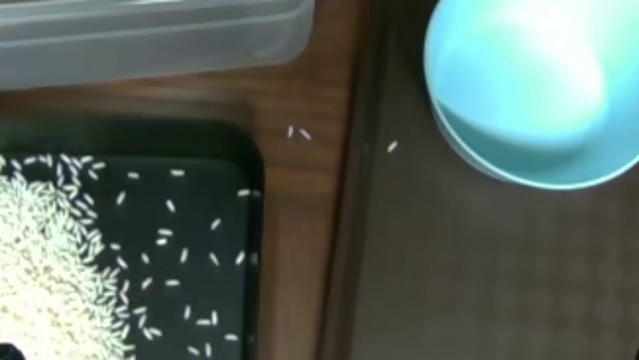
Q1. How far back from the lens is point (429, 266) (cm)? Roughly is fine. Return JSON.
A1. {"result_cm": 32}

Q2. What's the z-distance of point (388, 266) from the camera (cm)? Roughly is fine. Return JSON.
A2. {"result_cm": 32}

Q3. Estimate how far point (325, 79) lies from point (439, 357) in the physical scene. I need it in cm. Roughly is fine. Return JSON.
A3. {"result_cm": 15}

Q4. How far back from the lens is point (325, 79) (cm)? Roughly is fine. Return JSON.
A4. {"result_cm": 34}

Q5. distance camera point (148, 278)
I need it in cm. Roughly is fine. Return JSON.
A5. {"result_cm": 32}

